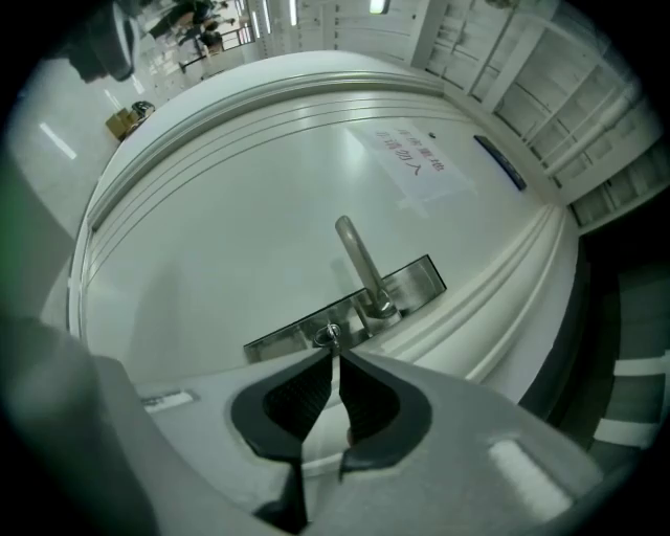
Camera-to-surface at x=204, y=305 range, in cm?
21.5
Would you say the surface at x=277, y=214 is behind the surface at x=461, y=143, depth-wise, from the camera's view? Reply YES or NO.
NO
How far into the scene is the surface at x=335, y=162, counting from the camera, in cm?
30.2
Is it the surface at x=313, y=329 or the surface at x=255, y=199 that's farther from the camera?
surface at x=255, y=199
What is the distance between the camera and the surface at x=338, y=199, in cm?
27.3
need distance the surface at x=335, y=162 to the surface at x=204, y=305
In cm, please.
37.0
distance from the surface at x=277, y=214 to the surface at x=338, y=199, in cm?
11.2
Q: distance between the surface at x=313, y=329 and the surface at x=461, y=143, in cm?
68.2
